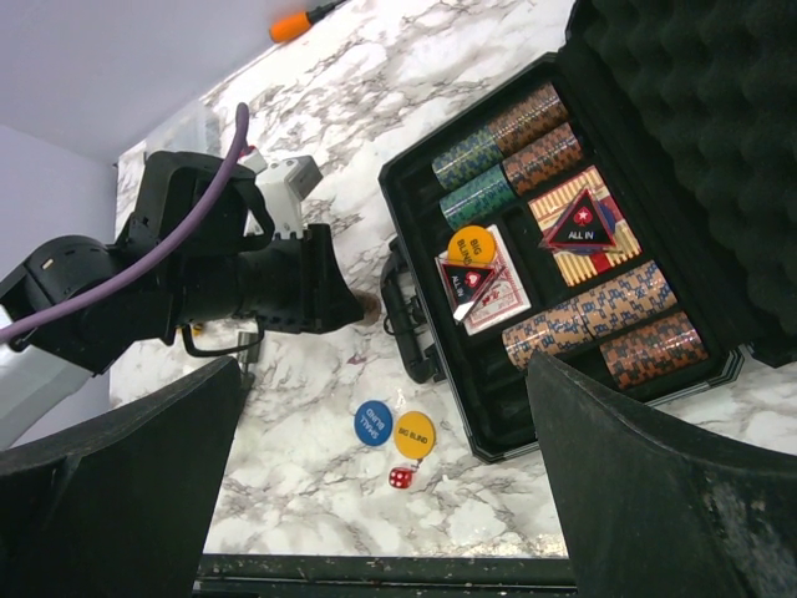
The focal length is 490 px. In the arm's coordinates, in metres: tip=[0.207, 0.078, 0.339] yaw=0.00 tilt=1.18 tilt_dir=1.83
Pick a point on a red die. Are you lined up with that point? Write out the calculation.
Red die: pixel (400, 480)
Spot straight below the gripper: (596, 399)
Gap right in the image: about -0.191 m
Gap up in the image: about -0.073 m
Image right, in the arm's axes = (cos(yaw), sin(yaw)) = (cos(0.00), sin(0.00)) = (1.000, 0.000)
Image up, in the arm's axes = (-sin(yaw), cos(yaw)) = (0.000, 1.000)
Move = gap right * image right + gap up * image up = -0.191 * (1.000, 0.000) + (-0.073) * (0.000, 1.000) = (-0.191, -0.073) m
Target = tip + move = (0.207, 0.078) + (-0.191, -0.073) = (0.016, 0.005) m
Distance to move = sqrt((-0.191)^2 + (-0.073)^2) = 0.204 m
Lined up (within 0.02 m)? 0.204 >= 0.02, so no
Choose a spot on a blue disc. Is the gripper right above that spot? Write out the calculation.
Blue disc: pixel (371, 417)
Spot straight below the gripper: (596, 399)
Gap right in the image: about -0.234 m
Gap up in the image: about -0.012 m
Image right, in the arm's axes = (cos(yaw), sin(yaw)) = (cos(0.00), sin(0.00)) = (1.000, 0.000)
Image up, in the arm's axes = (-sin(yaw), cos(yaw)) = (0.000, 1.000)
Move = gap right * image right + gap up * image up = -0.234 * (1.000, 0.000) + (-0.012) * (0.000, 1.000) = (-0.234, -0.012) m
Target = tip + move = (0.207, 0.078) + (-0.234, -0.012) = (-0.027, 0.066) m
Distance to move = sqrt((-0.234)^2 + (-0.012)^2) = 0.234 m
Lined up (within 0.02 m)? 0.234 >= 0.02, so no
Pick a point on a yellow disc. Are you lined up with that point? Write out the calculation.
Yellow disc: pixel (414, 435)
Spot straight below the gripper: (596, 399)
Gap right in the image: about -0.181 m
Gap up in the image: about -0.030 m
Image right, in the arm's axes = (cos(yaw), sin(yaw)) = (cos(0.00), sin(0.00)) = (1.000, 0.000)
Image up, in the arm's axes = (-sin(yaw), cos(yaw)) = (0.000, 1.000)
Move = gap right * image right + gap up * image up = -0.181 * (1.000, 0.000) + (-0.030) * (0.000, 1.000) = (-0.181, -0.030) m
Target = tip + move = (0.207, 0.078) + (-0.181, -0.030) = (0.026, 0.048) m
Distance to move = sqrt((-0.181)^2 + (-0.030)^2) = 0.183 m
Lined up (within 0.02 m)? 0.183 >= 0.02, so no
